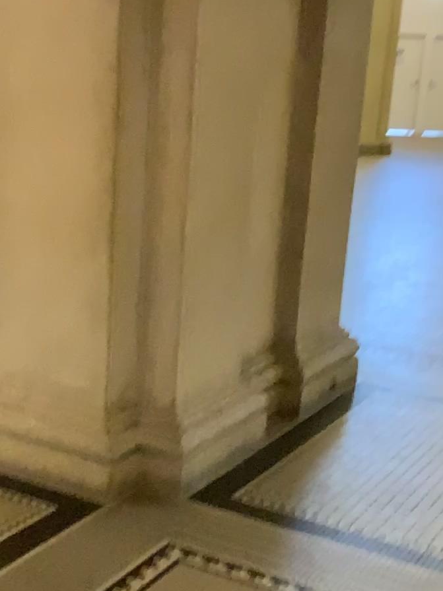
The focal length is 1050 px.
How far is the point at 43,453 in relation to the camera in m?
3.69

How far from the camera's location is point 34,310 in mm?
3783

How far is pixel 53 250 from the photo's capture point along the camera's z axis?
369 centimetres

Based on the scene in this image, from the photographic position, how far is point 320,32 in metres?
4.45

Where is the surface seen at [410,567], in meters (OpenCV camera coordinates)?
(0.58, 0.84, 3.28)

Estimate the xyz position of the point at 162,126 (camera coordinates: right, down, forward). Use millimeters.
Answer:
(-203, -575, 3618)

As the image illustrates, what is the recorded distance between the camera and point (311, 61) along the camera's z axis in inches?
174

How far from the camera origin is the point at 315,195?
4.57m

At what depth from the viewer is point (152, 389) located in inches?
148

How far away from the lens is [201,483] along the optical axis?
12.4 ft

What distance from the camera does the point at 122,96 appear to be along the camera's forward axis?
3.57 metres

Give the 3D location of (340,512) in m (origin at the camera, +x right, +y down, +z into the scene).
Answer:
(0.41, 0.75, 3.64)
